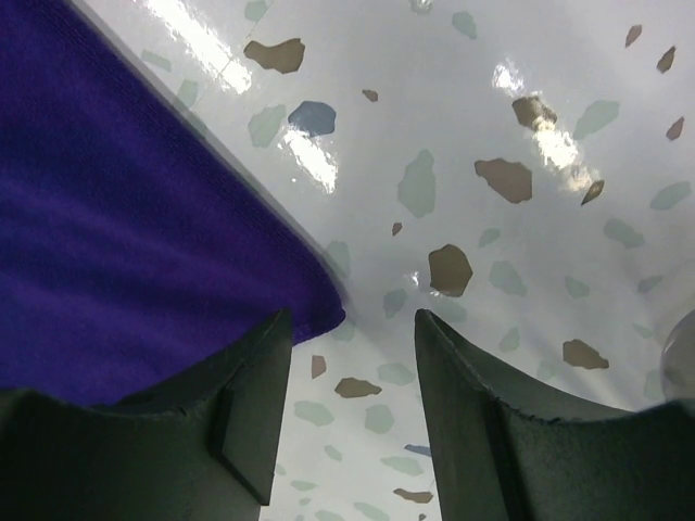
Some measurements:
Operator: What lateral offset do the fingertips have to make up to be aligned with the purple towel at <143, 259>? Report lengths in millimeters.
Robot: Roughly 84mm left.
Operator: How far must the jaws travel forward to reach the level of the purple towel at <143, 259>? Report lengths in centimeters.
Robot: 3.0cm along the approach axis.
